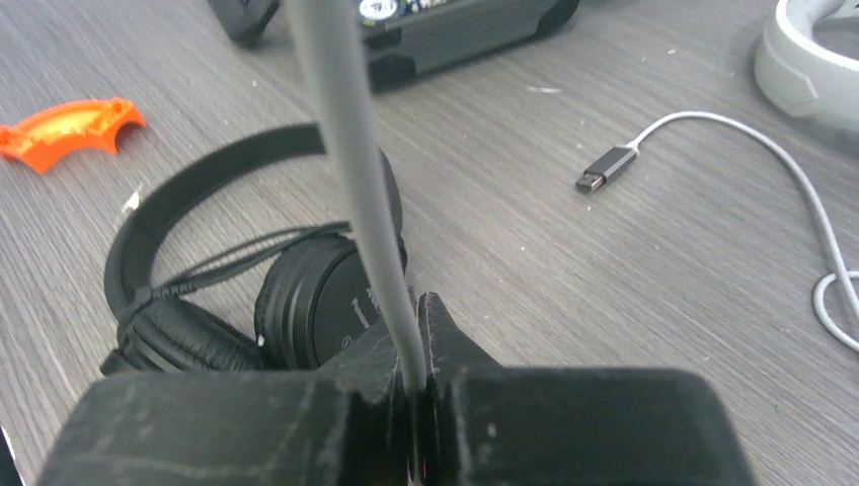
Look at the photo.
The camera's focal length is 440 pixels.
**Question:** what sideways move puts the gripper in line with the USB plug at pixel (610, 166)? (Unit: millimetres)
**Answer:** 119 right

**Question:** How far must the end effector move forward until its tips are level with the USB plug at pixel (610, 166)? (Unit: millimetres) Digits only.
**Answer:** 130

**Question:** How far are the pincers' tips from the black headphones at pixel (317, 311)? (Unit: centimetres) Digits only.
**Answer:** 4.3

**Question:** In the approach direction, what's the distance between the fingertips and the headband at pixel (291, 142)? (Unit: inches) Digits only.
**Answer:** 5.7

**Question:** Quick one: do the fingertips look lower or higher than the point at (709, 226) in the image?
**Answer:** Lower.

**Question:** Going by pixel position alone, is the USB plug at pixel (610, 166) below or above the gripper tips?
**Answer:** Above.

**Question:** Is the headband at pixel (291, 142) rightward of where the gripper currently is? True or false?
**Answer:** False.

